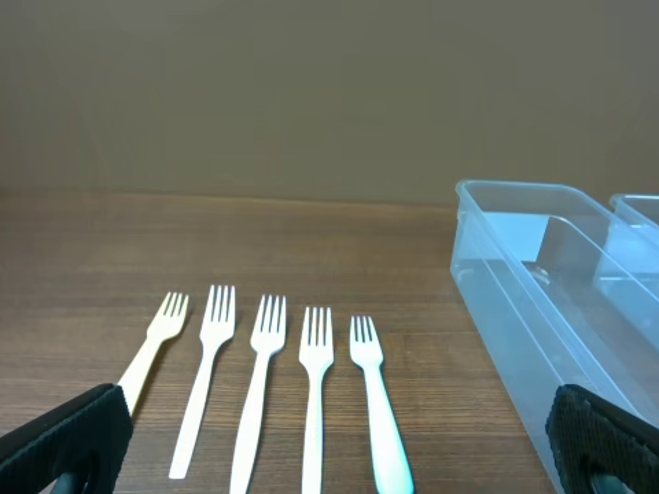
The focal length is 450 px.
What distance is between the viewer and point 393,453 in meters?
0.28

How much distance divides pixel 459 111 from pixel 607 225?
0.24 meters

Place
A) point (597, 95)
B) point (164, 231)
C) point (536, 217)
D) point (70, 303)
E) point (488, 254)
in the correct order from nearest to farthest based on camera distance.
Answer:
point (488, 254) < point (70, 303) < point (536, 217) < point (164, 231) < point (597, 95)

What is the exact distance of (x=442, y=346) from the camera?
37.8 cm

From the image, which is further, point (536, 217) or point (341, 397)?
point (536, 217)

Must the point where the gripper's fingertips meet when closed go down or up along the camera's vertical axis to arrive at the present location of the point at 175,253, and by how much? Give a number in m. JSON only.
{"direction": "up", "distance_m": 0.027}

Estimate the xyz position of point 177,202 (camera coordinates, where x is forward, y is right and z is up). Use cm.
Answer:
(60.1, -20.2, 6.0)

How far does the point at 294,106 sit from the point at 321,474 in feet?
1.44

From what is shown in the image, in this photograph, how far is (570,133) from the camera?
1.936ft

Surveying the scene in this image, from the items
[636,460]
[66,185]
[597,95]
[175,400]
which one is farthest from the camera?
[66,185]

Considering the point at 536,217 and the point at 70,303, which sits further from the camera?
the point at 536,217

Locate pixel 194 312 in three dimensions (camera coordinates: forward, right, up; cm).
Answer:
(39.9, -12.0, -5.8)

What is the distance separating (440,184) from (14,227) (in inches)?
21.04

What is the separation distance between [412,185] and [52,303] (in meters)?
0.45

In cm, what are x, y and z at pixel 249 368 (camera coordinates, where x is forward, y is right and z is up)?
(34.3, -6.1, -9.3)

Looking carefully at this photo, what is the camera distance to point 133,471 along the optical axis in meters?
0.27

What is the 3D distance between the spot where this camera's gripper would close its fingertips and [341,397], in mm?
241

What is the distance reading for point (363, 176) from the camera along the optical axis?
620 mm

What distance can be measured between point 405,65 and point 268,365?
1.311 feet

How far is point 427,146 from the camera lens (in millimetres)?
599

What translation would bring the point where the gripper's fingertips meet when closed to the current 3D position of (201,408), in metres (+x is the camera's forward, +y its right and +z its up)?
(0.212, -0.090, -0.077)

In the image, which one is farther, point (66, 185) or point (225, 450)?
point (66, 185)

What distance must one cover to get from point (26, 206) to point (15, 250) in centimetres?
12.0

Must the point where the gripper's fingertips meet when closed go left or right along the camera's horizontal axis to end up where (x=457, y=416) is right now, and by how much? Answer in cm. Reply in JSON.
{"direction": "right", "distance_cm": 8.9}

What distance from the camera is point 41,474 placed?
0.230ft

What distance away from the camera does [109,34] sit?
1.735ft

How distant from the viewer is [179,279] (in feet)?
1.46
